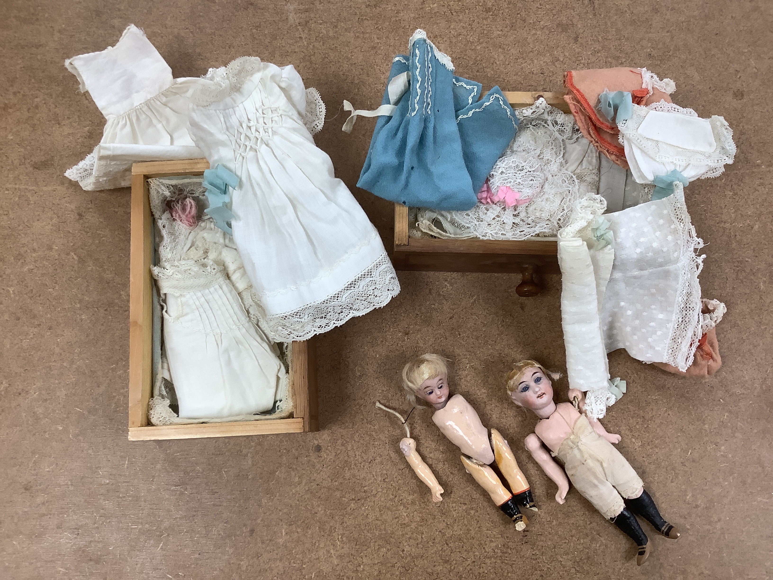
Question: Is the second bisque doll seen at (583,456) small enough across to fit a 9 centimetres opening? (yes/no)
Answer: yes

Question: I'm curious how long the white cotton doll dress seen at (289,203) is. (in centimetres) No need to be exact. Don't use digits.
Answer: nineteen centimetres

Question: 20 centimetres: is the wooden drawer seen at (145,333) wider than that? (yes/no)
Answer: no

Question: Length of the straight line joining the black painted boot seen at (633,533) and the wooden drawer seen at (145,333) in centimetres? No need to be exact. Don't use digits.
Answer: forty centimetres

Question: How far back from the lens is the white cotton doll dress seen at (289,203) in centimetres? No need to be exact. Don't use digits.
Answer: forty-five centimetres

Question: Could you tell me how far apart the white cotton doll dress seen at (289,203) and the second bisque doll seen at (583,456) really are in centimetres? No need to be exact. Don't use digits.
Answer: twenty-nine centimetres

